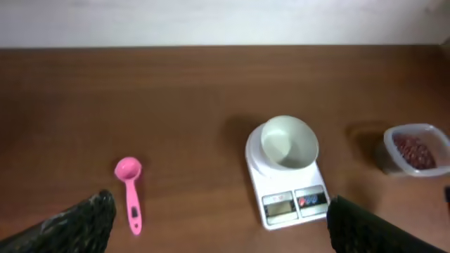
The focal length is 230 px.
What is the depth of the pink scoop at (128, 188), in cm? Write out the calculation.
Actual size ≈ 11.7 cm
Edge pixels: (128, 157), (128, 219)
Apparent size = 219 − 157 = 62 px
Distance = focal length × actual size / apparent size = 230 × 11.7 / 62 = 43.4 cm
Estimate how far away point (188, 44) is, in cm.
66.4
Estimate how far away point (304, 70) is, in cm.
70.0
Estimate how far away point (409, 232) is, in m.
0.49
